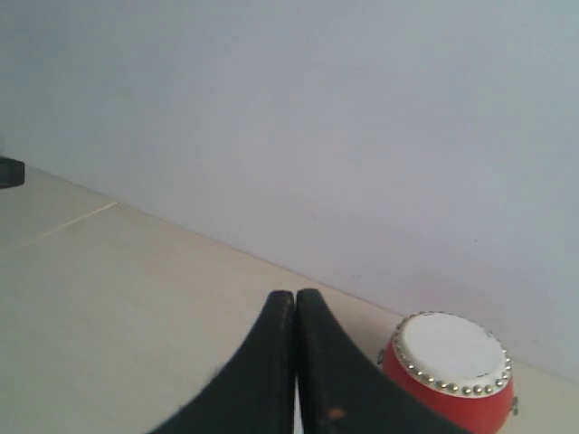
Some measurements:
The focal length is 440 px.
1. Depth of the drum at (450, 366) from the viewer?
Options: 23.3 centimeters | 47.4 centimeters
47.4 centimeters
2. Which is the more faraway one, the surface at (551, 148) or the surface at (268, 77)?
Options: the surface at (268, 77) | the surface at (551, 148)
the surface at (268, 77)
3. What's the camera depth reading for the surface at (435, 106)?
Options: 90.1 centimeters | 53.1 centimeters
53.1 centimeters
